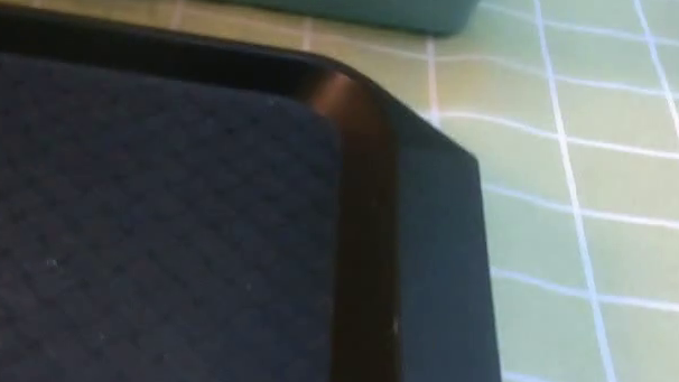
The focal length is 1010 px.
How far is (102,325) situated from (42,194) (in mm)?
52

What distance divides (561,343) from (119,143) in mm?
144

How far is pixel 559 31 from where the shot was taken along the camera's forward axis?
39.8 centimetres

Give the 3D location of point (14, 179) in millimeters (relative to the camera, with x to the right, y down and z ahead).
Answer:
(-92, -3, 297)

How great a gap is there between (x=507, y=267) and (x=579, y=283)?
0.86 inches

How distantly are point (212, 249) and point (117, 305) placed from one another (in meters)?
0.032

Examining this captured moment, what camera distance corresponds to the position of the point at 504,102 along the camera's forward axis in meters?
0.360

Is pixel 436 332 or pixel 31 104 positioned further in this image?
pixel 31 104

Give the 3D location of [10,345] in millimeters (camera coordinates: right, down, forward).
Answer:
(-80, 38, 253)

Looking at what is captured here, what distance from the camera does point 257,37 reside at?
1.242 feet

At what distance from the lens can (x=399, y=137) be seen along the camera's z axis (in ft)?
0.982

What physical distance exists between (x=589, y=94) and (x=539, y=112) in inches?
0.90

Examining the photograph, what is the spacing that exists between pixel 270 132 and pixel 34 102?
0.072m

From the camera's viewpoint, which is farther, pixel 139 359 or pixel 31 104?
pixel 31 104

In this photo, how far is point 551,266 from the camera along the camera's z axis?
0.298m

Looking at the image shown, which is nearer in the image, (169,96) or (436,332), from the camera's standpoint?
(436,332)

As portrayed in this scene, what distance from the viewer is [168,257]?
280 millimetres

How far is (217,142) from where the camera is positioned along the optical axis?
0.320 m

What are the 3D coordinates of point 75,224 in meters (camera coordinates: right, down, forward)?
(-0.072, 0.009, 0.286)

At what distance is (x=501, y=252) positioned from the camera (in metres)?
0.302

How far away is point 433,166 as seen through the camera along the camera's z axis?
0.287 m
